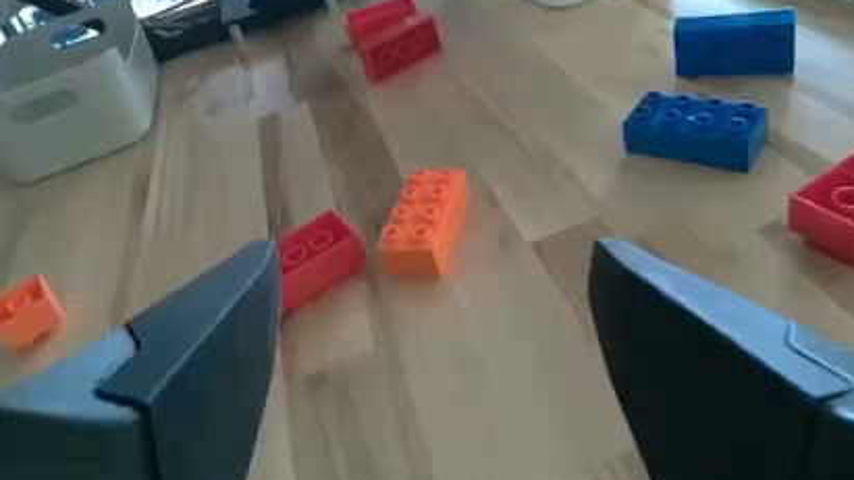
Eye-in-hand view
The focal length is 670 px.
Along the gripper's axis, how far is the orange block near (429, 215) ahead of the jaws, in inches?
Roughly 8.7 inches.
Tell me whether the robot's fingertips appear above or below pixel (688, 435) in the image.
Above.
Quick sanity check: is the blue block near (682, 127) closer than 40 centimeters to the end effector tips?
yes
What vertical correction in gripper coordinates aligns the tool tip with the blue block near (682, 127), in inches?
2.1 inches down.
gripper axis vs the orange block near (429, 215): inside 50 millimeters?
no
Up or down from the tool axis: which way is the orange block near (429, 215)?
Down.
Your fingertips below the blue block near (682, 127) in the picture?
Yes.
